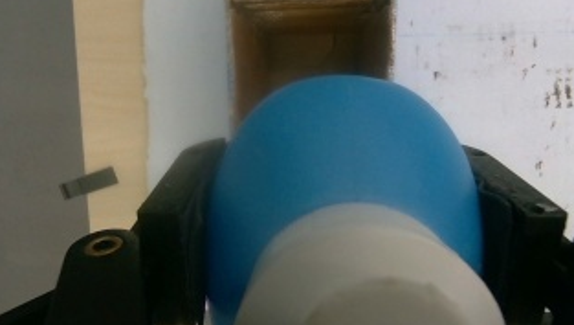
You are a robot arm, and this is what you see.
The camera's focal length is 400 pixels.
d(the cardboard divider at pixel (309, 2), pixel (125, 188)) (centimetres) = 31
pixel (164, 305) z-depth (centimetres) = 8
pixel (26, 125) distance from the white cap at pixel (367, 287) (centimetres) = 132
